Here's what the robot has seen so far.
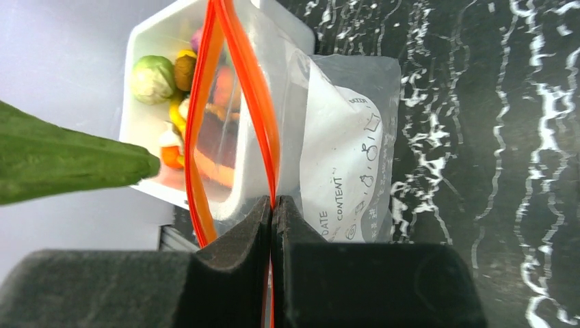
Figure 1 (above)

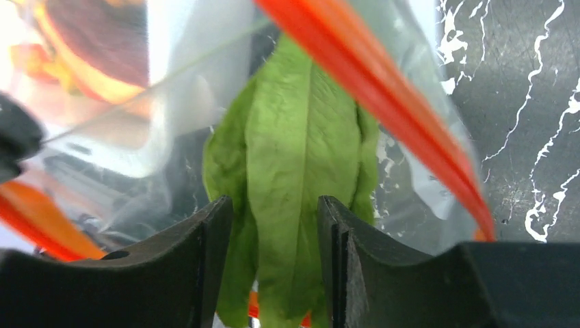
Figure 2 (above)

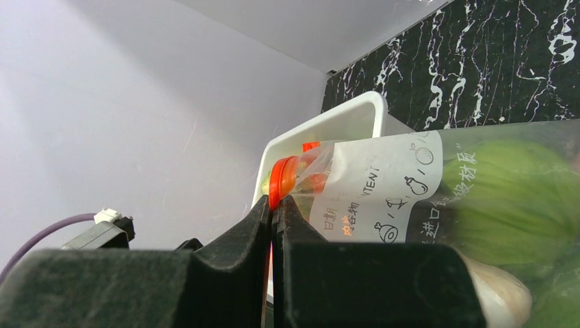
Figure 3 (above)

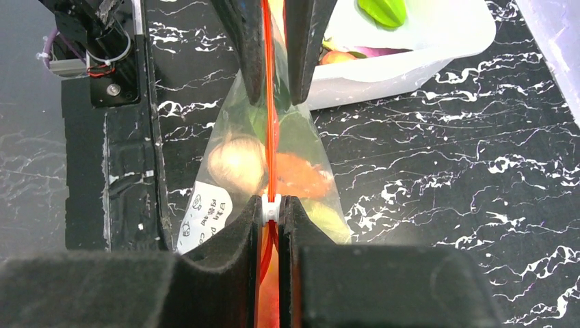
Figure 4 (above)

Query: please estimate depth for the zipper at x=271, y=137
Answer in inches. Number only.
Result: 6.1
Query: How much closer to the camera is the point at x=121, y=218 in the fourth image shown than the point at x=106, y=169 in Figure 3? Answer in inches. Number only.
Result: 9.7
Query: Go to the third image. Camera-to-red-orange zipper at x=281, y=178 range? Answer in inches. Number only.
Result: 5.7
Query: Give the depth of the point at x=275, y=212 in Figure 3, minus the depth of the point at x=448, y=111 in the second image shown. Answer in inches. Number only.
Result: -4.6
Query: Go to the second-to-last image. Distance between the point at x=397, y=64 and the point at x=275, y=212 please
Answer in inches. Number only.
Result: 22.8
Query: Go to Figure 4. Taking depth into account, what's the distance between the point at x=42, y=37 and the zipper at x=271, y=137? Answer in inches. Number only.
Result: 20.9
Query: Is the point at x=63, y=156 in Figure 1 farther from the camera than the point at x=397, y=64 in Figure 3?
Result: no
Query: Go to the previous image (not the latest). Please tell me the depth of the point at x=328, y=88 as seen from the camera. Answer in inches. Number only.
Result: 34.1
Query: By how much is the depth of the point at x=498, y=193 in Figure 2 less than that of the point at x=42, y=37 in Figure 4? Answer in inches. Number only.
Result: 8.6
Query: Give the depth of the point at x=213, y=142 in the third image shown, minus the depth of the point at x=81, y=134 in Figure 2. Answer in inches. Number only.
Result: 19.5
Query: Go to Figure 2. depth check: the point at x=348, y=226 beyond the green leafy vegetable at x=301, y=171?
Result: no
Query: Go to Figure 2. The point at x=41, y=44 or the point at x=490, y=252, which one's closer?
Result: point at x=490, y=252
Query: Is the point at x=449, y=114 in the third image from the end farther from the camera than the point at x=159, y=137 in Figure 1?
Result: no
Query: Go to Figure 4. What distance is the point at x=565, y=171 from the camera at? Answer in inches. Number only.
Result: 19.3
